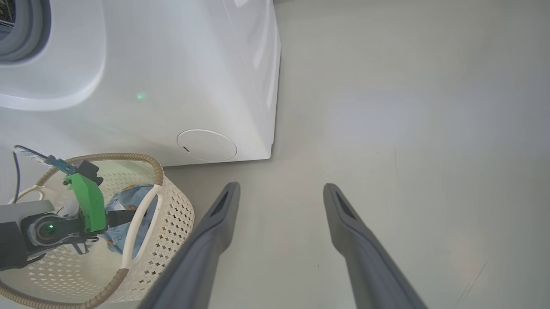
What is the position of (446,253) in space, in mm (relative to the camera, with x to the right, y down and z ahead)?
(245, 143, 287)

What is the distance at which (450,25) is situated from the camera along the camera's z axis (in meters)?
0.531

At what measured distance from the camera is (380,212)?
0.337 metres

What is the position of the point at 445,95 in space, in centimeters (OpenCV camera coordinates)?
(35.3, -11.8, 42.2)

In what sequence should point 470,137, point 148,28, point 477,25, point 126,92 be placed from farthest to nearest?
point 477,25
point 470,137
point 126,92
point 148,28

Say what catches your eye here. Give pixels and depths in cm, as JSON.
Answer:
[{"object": "washing machine", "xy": [171, 86], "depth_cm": 26.9}]

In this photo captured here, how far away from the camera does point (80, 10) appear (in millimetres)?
207

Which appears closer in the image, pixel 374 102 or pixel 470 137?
pixel 470 137

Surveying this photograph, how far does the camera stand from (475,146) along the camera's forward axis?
13.89 inches

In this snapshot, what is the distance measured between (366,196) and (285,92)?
313 millimetres

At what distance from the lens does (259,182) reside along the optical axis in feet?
1.362

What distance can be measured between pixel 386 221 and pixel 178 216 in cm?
33.1

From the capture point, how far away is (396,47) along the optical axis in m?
0.531

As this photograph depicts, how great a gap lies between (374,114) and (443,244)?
260mm

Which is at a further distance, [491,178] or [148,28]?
[491,178]

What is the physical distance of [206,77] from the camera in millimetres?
256

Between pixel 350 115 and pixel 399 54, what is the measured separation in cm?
23.4

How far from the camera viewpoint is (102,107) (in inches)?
12.16
